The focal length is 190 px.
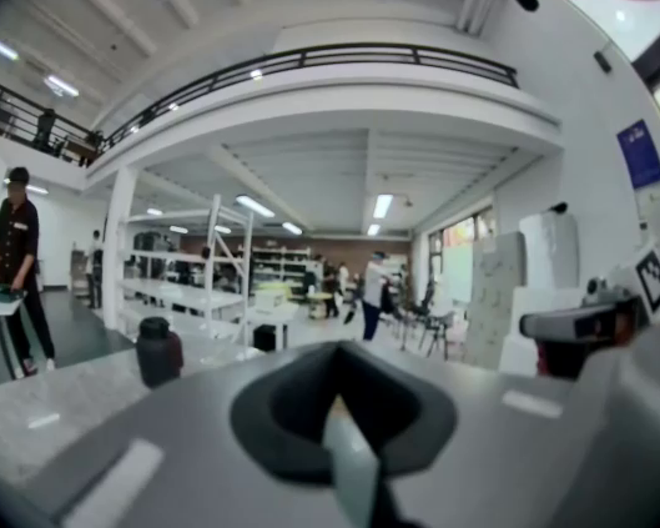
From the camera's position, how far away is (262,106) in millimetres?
1265

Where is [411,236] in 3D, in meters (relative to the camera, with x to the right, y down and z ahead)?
(2.399, -0.795, 5.242)

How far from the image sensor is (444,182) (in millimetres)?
2675

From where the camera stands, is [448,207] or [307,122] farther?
[448,207]

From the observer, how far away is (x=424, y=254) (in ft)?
16.35

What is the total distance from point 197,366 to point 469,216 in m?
4.51

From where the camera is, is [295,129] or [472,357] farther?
[472,357]

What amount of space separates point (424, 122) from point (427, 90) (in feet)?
0.94

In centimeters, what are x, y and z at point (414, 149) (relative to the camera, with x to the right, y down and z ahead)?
(103.3, -138.8, 192.2)

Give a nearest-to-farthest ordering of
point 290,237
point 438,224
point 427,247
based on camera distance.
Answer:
1. point 438,224
2. point 427,247
3. point 290,237

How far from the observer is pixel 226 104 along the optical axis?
1.33 m

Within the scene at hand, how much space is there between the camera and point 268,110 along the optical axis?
1254 mm

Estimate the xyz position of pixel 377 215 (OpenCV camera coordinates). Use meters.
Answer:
(0.973, -0.995, 3.696)

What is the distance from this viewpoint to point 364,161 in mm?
2358

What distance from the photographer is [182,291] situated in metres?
1.85

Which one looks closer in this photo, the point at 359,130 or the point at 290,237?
the point at 359,130

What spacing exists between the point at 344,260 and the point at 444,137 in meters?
4.19

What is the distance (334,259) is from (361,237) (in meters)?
1.00

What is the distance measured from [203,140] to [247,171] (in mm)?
1164

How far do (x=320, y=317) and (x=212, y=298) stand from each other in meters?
3.19

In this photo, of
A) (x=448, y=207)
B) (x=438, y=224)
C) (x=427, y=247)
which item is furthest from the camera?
(x=427, y=247)

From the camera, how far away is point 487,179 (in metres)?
2.17

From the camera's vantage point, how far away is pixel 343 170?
8.655ft
